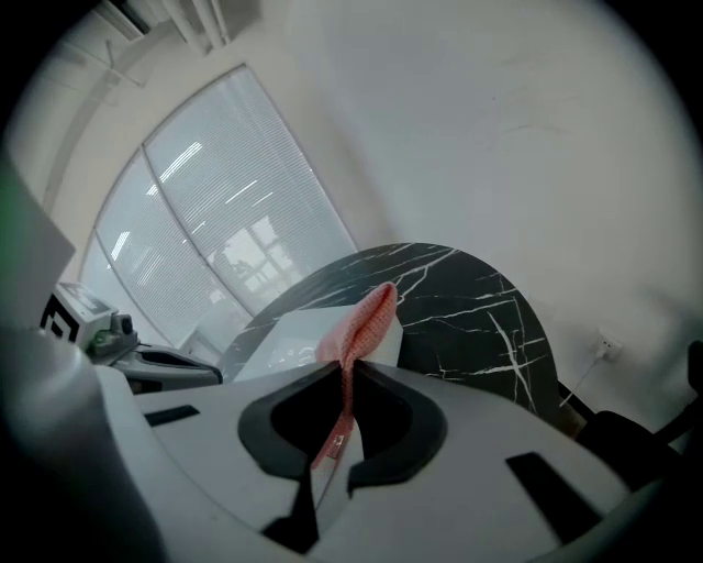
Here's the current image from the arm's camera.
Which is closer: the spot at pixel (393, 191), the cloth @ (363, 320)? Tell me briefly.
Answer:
The cloth @ (363, 320) is in front.
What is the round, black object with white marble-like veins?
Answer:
It is a table.
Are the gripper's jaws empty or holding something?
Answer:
Holding something
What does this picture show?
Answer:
A fisheye view from a gripper shows its jaws pinching a pink cloth near a round dark table with white veins, in a white-walled room with a large window-like panel.
